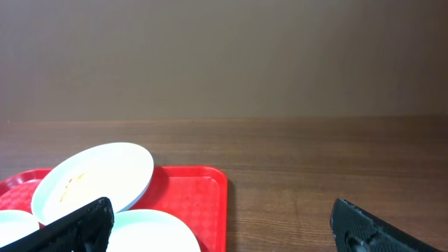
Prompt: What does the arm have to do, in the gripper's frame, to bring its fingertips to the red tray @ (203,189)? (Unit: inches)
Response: Shift 1.2 inches to the left, 6.9 inches down and 8.6 inches forward.

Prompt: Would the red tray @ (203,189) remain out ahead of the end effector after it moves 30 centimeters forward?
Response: No.

